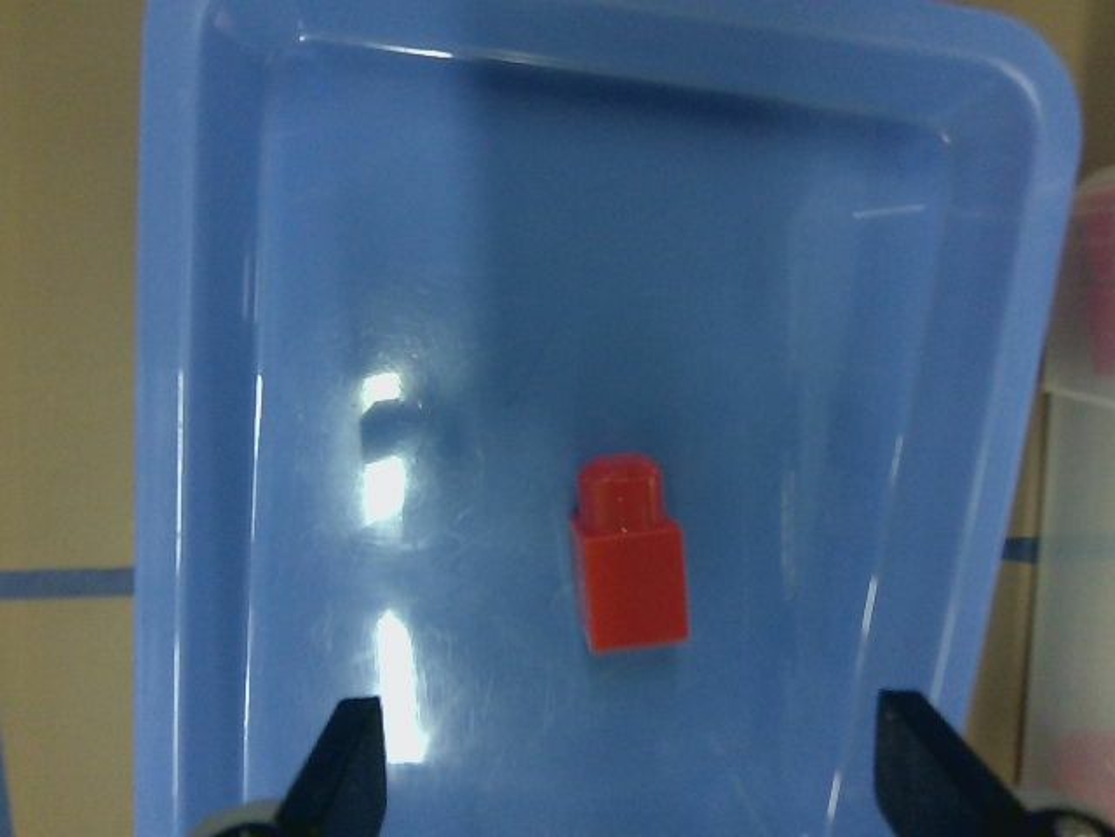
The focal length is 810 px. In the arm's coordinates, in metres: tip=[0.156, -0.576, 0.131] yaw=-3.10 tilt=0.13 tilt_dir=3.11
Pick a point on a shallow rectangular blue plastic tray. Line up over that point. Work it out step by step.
Shallow rectangular blue plastic tray: pixel (436, 260)
Where the gripper would land: (550, 537)
Offset right in the picture ≈ -0.036 m
Offset up in the picture ≈ 0.098 m
Picture right, in the arm's axes = (cos(yaw), sin(yaw)) = (cos(-3.10), sin(-3.10)) = (-0.999, -0.042)
Picture up, in the arm's axes = (-sin(yaw), cos(yaw)) = (0.042, -0.999)
Move = offset right × picture right + offset up × picture up = -0.036 × (-0.999, -0.042) + 0.098 × (0.042, -0.999) = (0.040, -0.096) m
New position = tip + move = (0.156, -0.576) + (0.040, -0.096) = (0.196, -0.672) m
Distance to move = √(0.040² + (-0.096)²) = 0.104 m
Already lined up (within 0.02 m)? 0.104 ≥ 0.02, so no
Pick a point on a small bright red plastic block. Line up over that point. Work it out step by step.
Small bright red plastic block: pixel (631, 578)
Where the gripper would land: (550, 537)
Offset right in the picture ≈ 0.022 m
Offset up in the picture ≈ -0.004 m
Picture right, in the arm's axes = (cos(yaw), sin(yaw)) = (cos(-3.10), sin(-3.10)) = (-0.999, -0.042)
Picture up, in the arm's axes = (-sin(yaw), cos(yaw)) = (0.042, -0.999)
Move = offset right × picture right + offset up × picture up = 0.022 × (-0.999, -0.042) + (-0.004) × (0.042, -0.999) = (-0.022, 0.003) m
New position = tip + move = (0.156, -0.576) + (-0.022, 0.003) = (0.134, -0.573) m
Distance to move = √((-0.022)² + 0.003²) = 0.022 m
Already lined up (within 0.02 m)? 0.022 ≥ 0.02, so no
